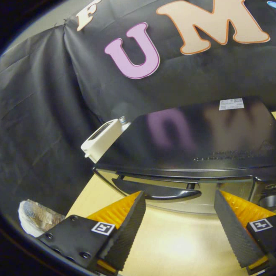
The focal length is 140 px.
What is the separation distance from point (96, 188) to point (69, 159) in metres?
0.401

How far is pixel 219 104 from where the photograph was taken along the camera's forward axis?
0.219 metres

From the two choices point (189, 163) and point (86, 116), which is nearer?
point (189, 163)

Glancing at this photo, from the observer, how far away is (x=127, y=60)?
0.559 meters

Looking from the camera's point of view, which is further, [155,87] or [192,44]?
[155,87]

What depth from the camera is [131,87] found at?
0.654 m

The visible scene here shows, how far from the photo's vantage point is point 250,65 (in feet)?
0.968

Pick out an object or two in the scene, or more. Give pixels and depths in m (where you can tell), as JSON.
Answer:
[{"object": "knob", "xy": [271, 200], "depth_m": 0.077}, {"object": "toaster oven", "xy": [198, 150], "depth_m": 0.154}, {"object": "pale wooden table", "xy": [177, 251]}]

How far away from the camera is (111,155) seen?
0.260m

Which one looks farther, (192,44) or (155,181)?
(192,44)

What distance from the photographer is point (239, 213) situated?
6.9 centimetres

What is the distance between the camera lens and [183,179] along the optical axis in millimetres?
136

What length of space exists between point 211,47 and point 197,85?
19.3 centimetres

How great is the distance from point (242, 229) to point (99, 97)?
0.884 m

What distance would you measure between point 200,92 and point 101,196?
601 mm

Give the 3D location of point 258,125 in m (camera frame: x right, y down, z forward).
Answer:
(0.151, -0.020, 0.127)

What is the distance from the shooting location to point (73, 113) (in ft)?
2.663

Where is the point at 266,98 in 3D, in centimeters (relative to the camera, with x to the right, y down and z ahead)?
(47.0, -18.5, 33.0)
